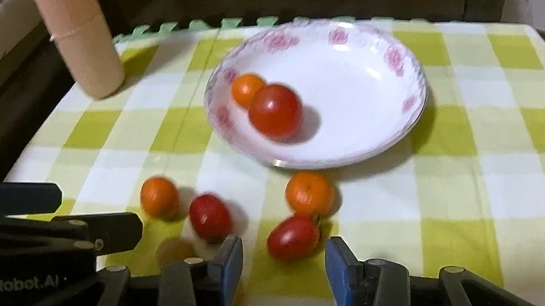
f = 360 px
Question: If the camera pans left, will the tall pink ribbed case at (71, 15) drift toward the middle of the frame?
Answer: yes

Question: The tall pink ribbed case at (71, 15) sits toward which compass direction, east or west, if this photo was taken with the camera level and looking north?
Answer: west

